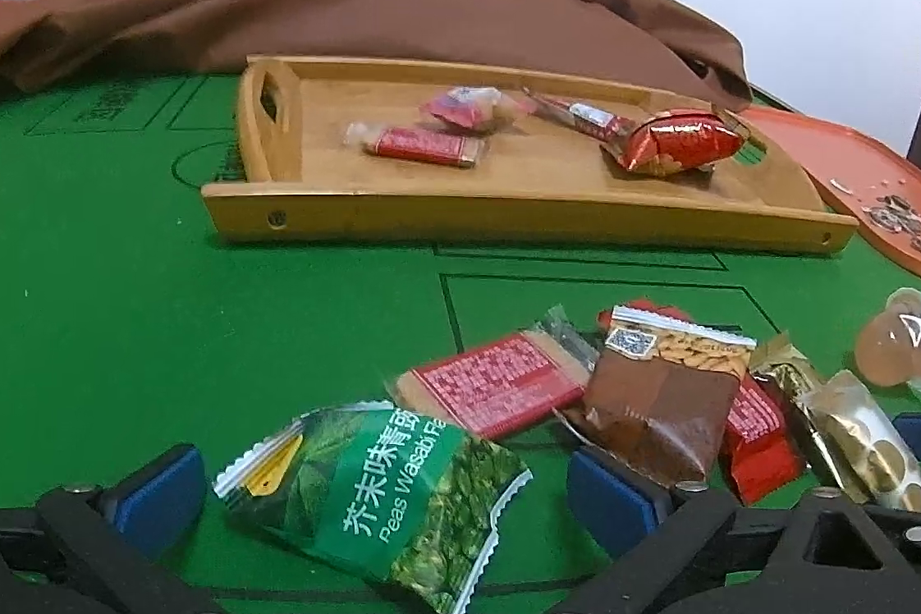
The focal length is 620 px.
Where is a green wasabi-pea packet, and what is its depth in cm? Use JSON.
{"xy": [383, 491], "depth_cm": 13.7}
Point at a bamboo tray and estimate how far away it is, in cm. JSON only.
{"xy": [292, 194], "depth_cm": 24.7}
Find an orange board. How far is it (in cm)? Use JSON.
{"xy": [853, 169], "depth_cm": 48.4}
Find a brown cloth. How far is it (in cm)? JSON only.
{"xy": [575, 17], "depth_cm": 57.7}
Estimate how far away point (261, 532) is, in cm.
14.6
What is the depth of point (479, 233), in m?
0.274
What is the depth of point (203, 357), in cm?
20.1
